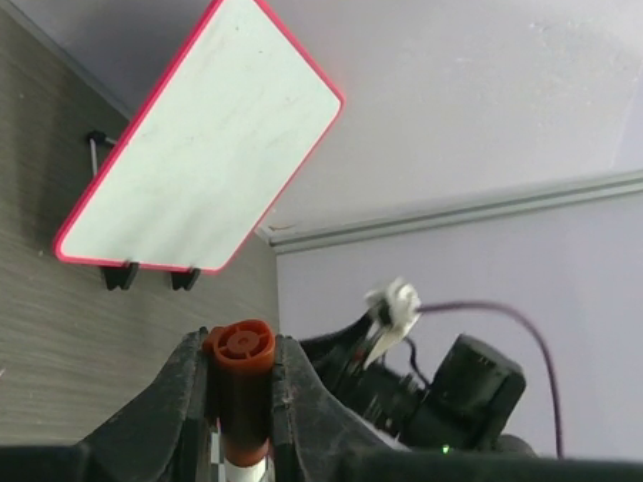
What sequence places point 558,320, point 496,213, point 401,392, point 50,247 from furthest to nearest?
1. point 496,213
2. point 558,320
3. point 401,392
4. point 50,247

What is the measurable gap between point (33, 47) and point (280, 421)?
589 mm

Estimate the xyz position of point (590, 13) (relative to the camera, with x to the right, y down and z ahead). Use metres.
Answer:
(0.275, -0.234, 0.682)

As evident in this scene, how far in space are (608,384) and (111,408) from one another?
75.6 cm

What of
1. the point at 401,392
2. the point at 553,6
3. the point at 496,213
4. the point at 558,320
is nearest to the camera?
the point at 401,392

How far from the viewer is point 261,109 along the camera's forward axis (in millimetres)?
629

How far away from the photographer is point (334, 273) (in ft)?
3.816

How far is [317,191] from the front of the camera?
1023 millimetres

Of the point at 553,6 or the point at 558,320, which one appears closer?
the point at 553,6

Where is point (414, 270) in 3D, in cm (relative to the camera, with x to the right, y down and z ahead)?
(16.0, 5.3, 112.1)

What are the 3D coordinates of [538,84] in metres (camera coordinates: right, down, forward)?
(0.261, -0.190, 0.796)

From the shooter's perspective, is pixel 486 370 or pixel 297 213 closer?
pixel 486 370

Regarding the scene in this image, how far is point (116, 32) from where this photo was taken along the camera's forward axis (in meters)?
0.609

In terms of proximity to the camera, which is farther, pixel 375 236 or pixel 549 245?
pixel 375 236

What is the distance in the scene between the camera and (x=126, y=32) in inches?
24.08

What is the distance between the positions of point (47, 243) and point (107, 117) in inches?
7.69

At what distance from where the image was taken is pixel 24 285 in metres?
0.497

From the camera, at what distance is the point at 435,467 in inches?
1.34

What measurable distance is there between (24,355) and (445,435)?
37.4 centimetres

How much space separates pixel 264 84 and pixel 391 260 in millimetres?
597

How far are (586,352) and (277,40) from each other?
2.366ft

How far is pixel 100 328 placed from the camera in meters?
0.591

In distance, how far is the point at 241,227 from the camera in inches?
30.46
